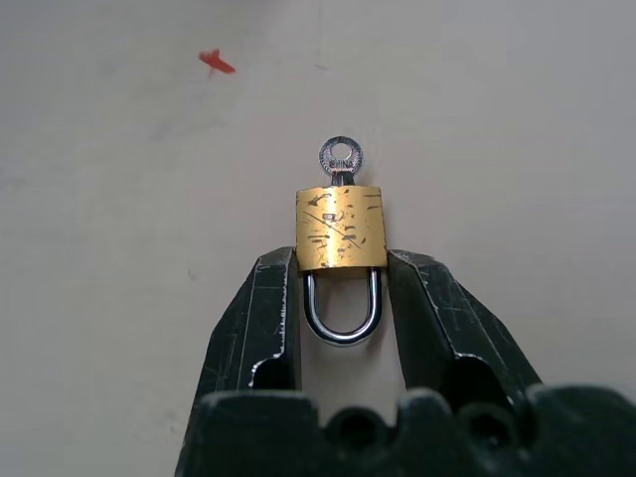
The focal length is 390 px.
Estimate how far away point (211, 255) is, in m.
0.115
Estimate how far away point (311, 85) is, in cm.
13.4
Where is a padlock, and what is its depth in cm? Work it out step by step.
Location: (339, 218)
Edge pixels: (296, 240), (385, 240)
Size in the image = 385 - 296 = 89 px
True size ≈ 2.3 cm
Depth = focal length × true size / size in the image = 390 × 2.3 / 89 = 10.1 cm
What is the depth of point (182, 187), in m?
0.124
